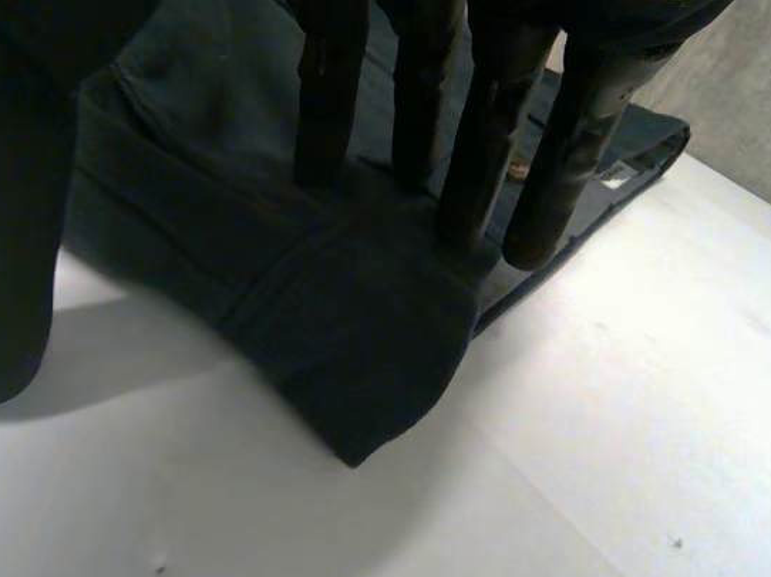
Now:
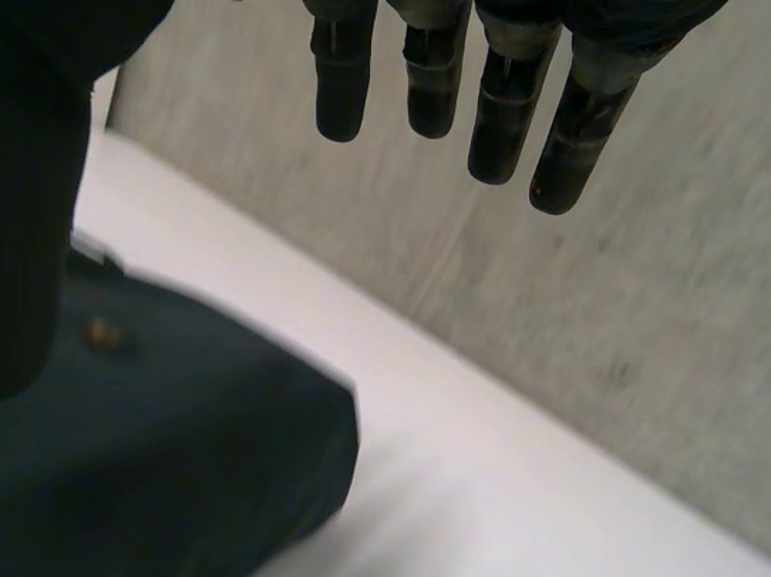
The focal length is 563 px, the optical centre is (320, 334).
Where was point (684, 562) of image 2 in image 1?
out of view
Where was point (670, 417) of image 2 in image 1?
out of view
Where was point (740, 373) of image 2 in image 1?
out of view
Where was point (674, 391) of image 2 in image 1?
out of view
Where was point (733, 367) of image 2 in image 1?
out of view
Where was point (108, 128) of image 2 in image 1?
out of view
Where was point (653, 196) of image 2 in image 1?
out of view
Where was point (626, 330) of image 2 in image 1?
out of view
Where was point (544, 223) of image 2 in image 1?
out of view
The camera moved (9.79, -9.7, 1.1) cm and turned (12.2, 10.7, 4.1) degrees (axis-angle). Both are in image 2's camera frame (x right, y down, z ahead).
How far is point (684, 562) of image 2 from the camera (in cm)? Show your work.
In image 1: out of view, so can't triangulate
Depth ≈ 41.8 cm
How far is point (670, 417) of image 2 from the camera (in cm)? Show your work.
In image 1: out of view, so can't triangulate
Depth ≈ 49.9 cm
